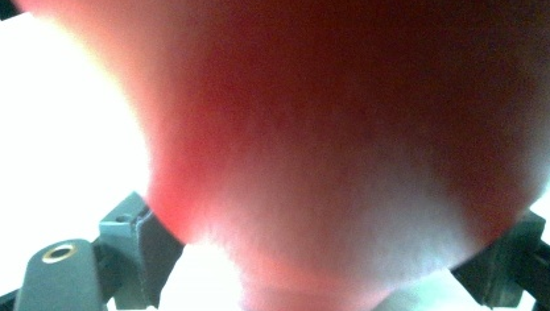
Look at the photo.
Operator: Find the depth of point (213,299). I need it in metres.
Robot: 0.127 metres
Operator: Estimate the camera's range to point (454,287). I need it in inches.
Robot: 4.7 inches
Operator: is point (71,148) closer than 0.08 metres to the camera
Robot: no
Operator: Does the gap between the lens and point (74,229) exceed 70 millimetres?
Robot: yes
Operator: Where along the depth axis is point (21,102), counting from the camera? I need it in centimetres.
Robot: 22.5 centimetres
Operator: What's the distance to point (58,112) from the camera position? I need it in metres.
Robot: 0.215 metres
